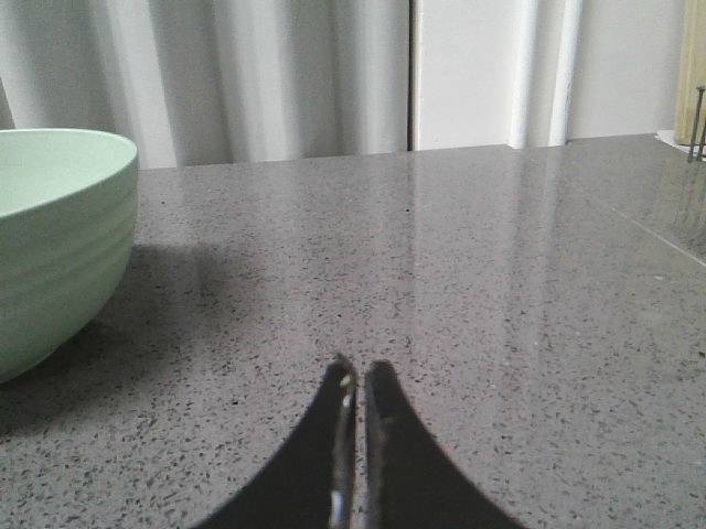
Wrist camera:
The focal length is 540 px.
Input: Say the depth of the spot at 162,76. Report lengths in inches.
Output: 23.2in
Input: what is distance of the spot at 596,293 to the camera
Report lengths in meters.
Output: 0.327m
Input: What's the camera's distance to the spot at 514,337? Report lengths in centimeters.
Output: 28.8cm
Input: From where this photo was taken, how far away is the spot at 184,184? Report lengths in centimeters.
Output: 56.7cm
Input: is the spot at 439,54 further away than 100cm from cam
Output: Nope
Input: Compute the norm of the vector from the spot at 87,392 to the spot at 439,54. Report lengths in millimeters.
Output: 510mm
